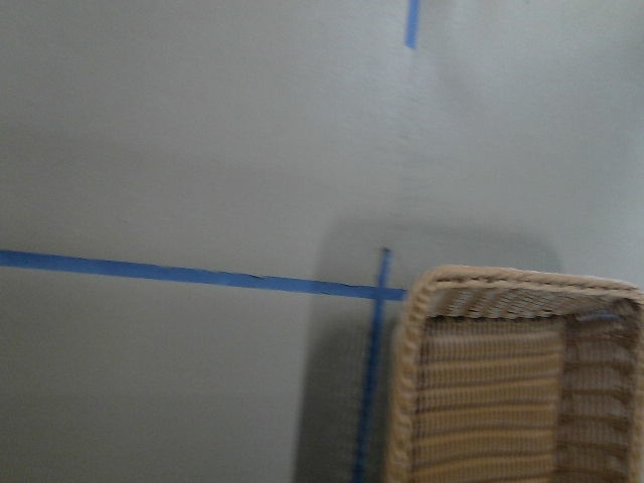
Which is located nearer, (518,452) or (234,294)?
(234,294)

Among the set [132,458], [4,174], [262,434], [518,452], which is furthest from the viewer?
[518,452]

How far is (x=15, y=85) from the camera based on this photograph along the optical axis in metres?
0.285

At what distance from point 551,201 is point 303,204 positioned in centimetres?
24.9

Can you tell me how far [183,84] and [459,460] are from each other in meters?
0.359

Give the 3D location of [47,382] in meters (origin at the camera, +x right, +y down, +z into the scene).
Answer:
(-0.169, 0.086, 0.288)

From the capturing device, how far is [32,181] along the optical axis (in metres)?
0.287

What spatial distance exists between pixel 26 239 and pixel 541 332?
1.335ft

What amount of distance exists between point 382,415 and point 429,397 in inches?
1.55

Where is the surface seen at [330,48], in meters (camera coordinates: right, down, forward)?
(0.006, -0.151, 0.362)

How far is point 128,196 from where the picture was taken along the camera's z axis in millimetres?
307

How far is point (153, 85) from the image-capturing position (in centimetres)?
31.4

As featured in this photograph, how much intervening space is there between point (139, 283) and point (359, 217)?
167 millimetres

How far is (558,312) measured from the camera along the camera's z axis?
41.6 centimetres

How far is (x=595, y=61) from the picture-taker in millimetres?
468

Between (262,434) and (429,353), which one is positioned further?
(429,353)

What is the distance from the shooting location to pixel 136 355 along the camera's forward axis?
0.307 m

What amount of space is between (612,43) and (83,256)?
0.530m

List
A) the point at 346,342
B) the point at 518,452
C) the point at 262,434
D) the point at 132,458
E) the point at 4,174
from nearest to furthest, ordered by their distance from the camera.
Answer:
the point at 4,174
the point at 132,458
the point at 262,434
the point at 346,342
the point at 518,452

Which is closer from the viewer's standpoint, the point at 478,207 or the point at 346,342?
the point at 346,342

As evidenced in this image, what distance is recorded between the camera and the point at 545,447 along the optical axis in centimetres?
41.6

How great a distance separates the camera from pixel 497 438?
0.398m

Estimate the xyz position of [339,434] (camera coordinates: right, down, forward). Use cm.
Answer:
(1.3, 14.2, 35.0)
